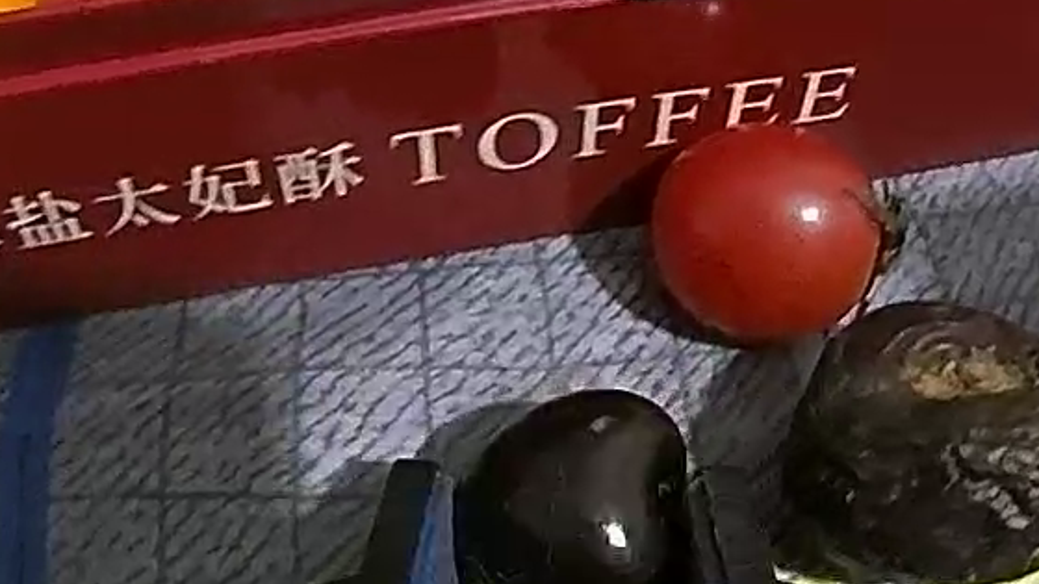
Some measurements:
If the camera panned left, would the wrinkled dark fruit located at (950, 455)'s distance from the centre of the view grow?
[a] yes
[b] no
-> [a] yes
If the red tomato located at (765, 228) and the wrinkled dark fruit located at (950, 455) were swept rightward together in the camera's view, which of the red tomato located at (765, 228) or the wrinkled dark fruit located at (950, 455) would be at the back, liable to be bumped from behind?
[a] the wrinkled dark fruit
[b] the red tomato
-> [b] the red tomato
